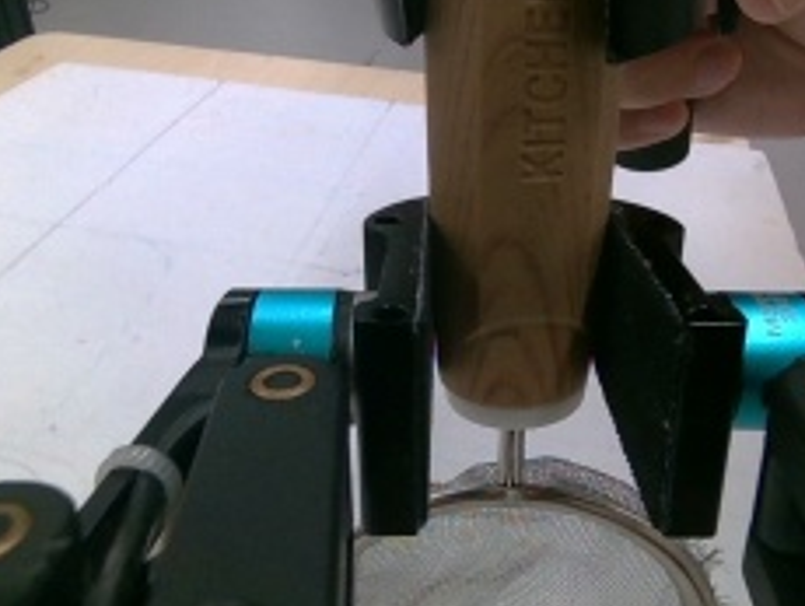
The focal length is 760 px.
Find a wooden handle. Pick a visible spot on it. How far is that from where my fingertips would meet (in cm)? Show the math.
Where the fingertips would meet: pixel (506, 278), depth ~ 11.4 cm
Wooden handle: pixel (519, 92), depth ~ 8.3 cm
Ahead = object depth - fingertip depth = 8.3 - 11.4 = -3.1 cm
Right of the fingertips ~ -0.1 cm
Down from the fingertips ~ -2.2 cm
Distance = sqrt(ahead**2 + right**2 + down**2) = sqrt((-3.1)**2 + (-0.1)**2 + (-2.2)**2) = 3.8 cm
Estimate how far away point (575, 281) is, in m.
0.089
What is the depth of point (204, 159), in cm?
44.4
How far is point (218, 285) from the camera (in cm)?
34.7
